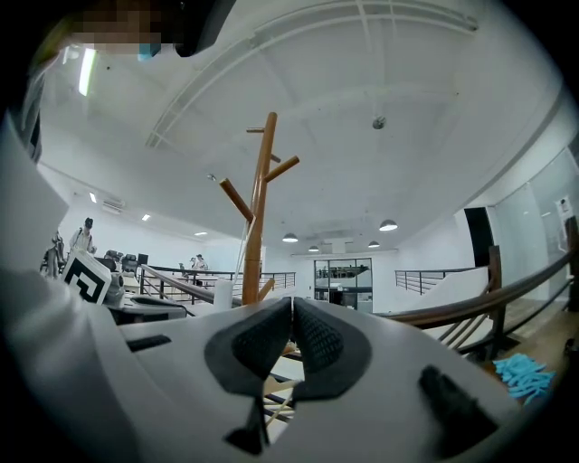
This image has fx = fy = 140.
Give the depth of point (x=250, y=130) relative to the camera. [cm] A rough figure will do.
The camera is 42 centimetres from point (x=250, y=130).
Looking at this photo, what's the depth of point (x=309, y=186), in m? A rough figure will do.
The depth is 3.76 metres.
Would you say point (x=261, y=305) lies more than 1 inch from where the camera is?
yes
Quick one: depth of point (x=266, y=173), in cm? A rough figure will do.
32 centimetres or so.
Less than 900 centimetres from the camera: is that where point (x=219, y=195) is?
yes
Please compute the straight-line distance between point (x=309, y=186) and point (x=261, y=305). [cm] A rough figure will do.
Looks like 395 centimetres.
